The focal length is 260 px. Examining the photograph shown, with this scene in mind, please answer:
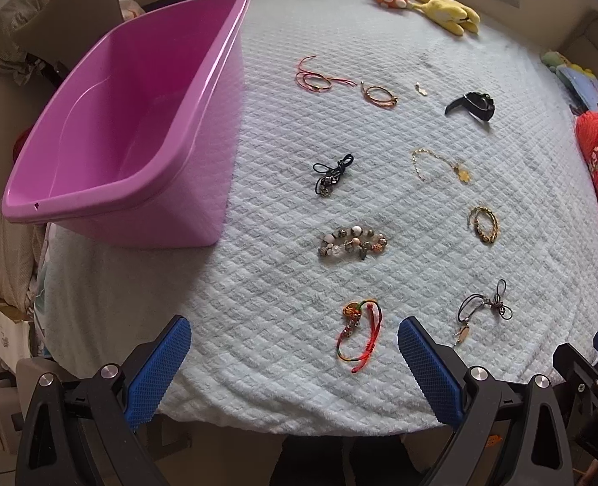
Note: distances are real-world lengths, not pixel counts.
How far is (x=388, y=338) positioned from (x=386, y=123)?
12.59 inches

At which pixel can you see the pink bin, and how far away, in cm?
(125, 131), 34.4 cm

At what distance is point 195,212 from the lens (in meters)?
0.218

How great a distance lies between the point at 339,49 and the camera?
0.435 metres

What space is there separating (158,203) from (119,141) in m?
0.298

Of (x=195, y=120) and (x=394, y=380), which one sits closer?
(x=195, y=120)

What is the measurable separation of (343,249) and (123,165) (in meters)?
0.374

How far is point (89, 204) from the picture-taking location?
0.399ft

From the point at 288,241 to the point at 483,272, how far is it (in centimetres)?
27.3

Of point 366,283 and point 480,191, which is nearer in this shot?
point 366,283

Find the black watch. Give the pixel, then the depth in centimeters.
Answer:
(474, 106), 36.6 centimeters

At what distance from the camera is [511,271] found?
0.291m

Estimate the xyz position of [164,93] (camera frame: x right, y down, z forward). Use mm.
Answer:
(-256, -288, 387)

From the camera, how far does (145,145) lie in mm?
359

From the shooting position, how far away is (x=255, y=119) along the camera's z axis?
0.372m

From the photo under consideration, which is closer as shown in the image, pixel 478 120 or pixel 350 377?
pixel 350 377

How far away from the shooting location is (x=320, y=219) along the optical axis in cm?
31.7

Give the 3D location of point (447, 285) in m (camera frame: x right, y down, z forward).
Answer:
(0.189, 0.054, 0.288)

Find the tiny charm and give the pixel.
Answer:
(420,89)

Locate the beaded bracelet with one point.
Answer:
(353,242)

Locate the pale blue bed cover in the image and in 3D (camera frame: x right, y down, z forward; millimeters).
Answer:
(286, 198), at (-15, -56, 327)

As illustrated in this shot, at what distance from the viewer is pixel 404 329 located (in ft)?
0.354
